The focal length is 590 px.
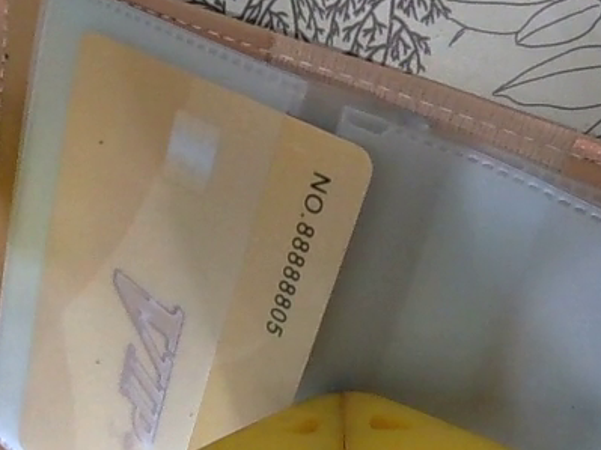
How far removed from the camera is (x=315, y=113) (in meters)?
0.089

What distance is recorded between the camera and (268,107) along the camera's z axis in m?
0.090

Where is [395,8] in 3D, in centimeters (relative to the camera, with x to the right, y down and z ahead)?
(1.4, -3.1, 8.2)

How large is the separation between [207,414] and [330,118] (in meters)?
0.056

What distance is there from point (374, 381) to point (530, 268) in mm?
31

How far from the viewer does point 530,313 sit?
82 mm

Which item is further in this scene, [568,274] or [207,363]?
[207,363]

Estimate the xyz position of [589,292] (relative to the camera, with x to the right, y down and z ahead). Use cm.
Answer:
(3.9, 0.9, 7.8)

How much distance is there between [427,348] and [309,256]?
2.3 cm

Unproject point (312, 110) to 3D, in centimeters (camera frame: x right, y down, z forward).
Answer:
(0.2, -1.7, 8.9)

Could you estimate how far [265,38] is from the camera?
0.297ft

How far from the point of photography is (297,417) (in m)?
0.083

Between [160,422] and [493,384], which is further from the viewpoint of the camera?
[160,422]

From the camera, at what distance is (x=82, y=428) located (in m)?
0.123

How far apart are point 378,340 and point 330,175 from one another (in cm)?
2.7

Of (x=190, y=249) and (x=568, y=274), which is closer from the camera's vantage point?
(x=568, y=274)

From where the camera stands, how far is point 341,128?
0.088m

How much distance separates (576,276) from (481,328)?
0.61 inches

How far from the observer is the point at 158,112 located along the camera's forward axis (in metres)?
0.098

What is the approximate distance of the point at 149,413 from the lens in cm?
11.2
